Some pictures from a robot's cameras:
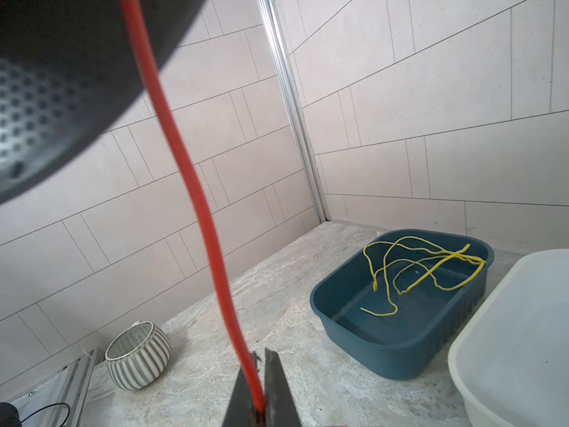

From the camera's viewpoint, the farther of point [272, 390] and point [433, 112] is point [433, 112].
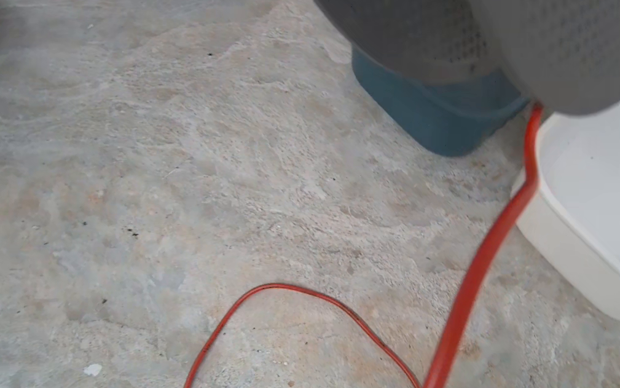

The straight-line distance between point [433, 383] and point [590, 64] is 10 cm.
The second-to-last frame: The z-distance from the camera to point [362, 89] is 56 cm.
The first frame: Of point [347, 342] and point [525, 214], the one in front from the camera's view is point [347, 342].
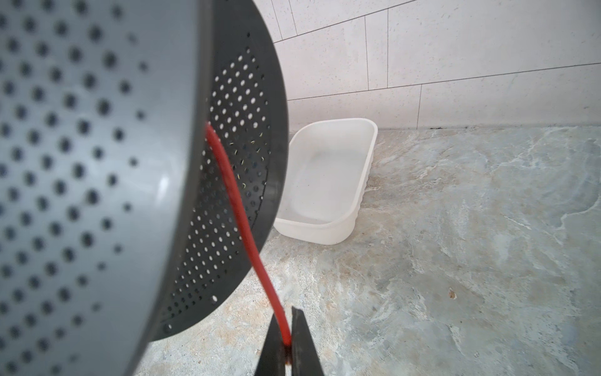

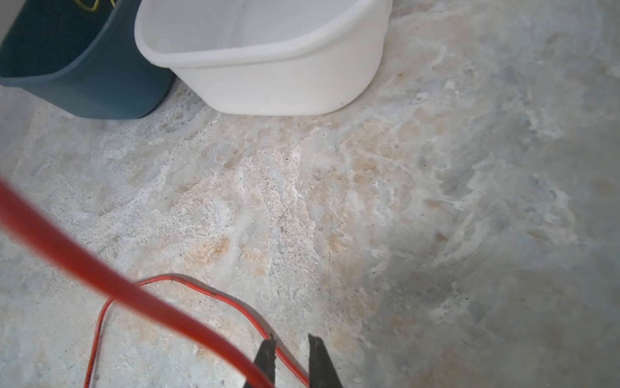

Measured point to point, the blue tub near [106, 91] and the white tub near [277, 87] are 15 cm apart.
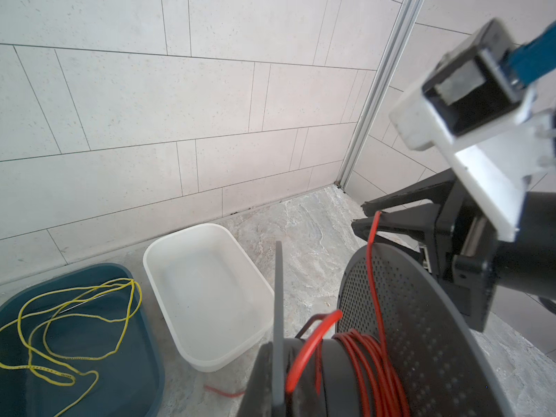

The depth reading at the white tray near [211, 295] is 43 cm.
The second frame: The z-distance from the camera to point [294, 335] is 28 cm.
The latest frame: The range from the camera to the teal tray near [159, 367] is 28 cm.
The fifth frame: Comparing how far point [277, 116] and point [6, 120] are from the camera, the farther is point [277, 116].
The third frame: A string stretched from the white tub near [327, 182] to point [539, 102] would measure 36 cm.
